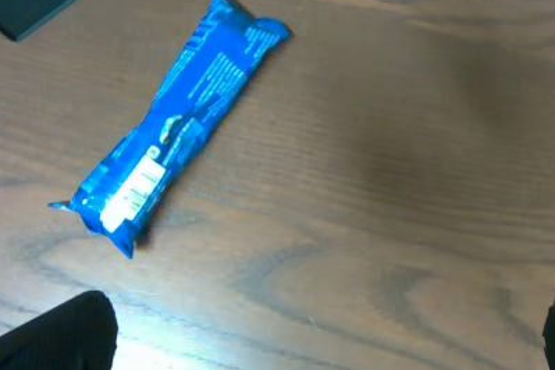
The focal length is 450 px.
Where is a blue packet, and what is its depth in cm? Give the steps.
Location: (116, 198)
Endpoints: (91, 230), (245, 12)
Apparent span = sqrt((245 - 91)^2 + (230 - 12)^2) = 267 px
Actual span: about 16.7 cm
Depth = focal length * actual span / apparent span = 450 * 16.7 / 267 = 28.1 cm
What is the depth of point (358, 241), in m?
0.308
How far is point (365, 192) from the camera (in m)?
0.316
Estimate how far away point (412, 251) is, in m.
0.310
